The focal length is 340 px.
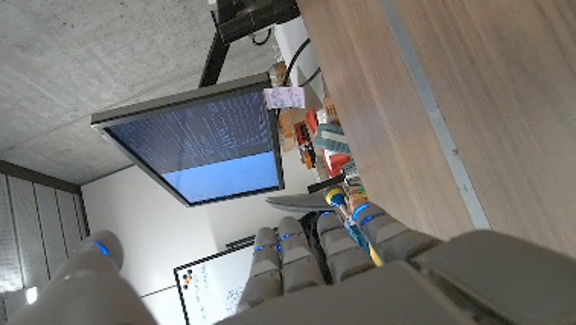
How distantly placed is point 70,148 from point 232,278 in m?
1.235

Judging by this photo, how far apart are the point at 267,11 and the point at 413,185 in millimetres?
460

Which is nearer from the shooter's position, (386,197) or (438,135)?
(438,135)

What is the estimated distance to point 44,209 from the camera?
1943mm

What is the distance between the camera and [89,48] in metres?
1.304

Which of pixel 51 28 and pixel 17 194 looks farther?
pixel 17 194

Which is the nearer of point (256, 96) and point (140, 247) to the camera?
point (256, 96)

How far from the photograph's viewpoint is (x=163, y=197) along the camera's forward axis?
2.409 m

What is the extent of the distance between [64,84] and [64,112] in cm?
21.6

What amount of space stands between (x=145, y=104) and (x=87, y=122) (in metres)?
1.364

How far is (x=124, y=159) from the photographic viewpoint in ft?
7.593

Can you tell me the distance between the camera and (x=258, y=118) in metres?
0.741

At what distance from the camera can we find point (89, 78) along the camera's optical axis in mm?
1456

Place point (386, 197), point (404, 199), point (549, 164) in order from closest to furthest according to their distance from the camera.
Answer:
1. point (549, 164)
2. point (404, 199)
3. point (386, 197)

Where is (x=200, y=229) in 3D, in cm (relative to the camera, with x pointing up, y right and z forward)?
(-45.2, -64.7, 236.5)

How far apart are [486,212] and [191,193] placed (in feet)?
2.908

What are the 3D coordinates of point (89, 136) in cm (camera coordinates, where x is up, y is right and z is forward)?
(14.4, -118.2, 186.7)

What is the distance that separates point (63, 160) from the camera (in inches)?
78.93

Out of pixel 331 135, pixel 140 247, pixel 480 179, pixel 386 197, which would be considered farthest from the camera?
pixel 140 247

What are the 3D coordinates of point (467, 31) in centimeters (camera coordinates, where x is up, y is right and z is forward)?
(6.6, 9.8, 21.9)

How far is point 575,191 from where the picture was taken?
177 millimetres

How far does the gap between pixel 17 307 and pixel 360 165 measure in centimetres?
183.4

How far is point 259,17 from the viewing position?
0.673 m
